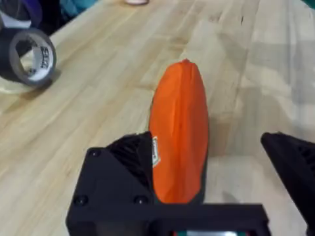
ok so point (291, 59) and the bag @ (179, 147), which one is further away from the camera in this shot Point (291, 59) is deeper.
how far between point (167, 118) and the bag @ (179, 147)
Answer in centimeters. Estimated: 4.6 centimeters.
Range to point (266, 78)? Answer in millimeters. 474 millimeters.
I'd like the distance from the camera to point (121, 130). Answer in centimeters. Somewhere near 37.6 centimeters.
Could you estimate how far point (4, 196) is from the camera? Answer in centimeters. The depth is 29.9 centimeters.
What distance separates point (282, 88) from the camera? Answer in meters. 0.454 meters.
